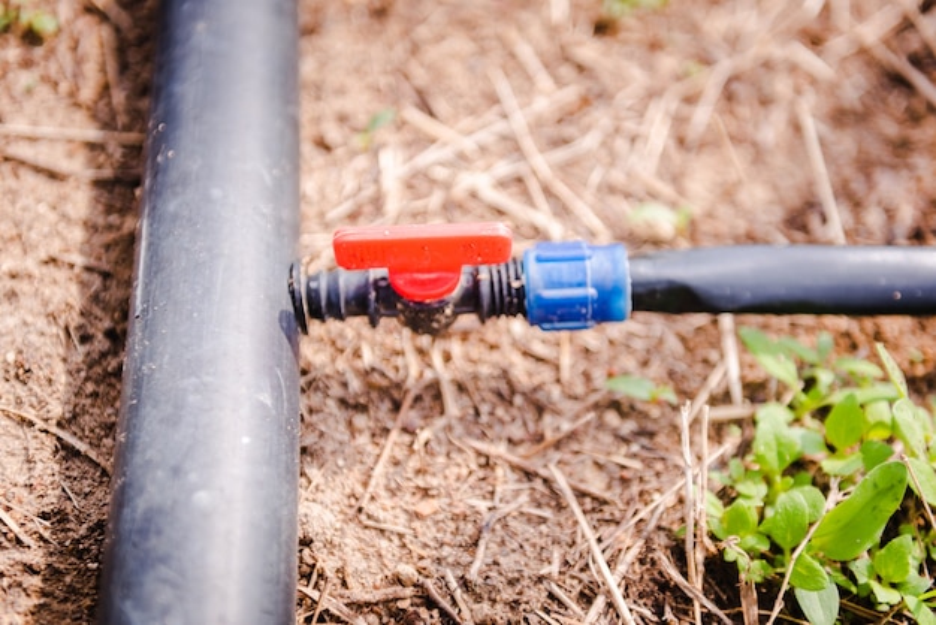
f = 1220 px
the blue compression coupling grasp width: 2 cm.
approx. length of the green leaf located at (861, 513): 3 cm.
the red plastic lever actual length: 4 cm.
